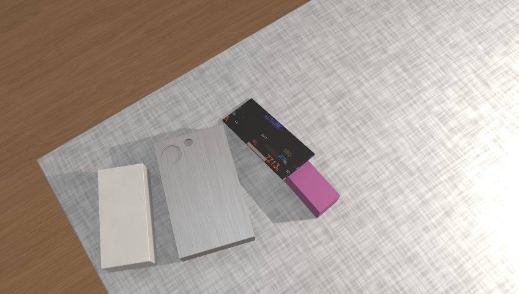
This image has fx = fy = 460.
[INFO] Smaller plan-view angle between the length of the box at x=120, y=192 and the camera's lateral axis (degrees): 81°
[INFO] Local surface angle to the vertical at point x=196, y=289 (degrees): 90°
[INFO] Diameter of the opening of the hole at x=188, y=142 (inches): 0.6 inches
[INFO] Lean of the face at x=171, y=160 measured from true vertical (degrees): 90°
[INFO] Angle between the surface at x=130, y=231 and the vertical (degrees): 90°
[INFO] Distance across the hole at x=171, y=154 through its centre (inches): 1.4 inches
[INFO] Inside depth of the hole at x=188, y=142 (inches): 0.2 inches
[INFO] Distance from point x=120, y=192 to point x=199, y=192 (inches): 4.9 inches
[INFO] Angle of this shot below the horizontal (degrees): 70°
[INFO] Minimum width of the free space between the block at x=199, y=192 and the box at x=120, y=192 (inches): 0.8 inches
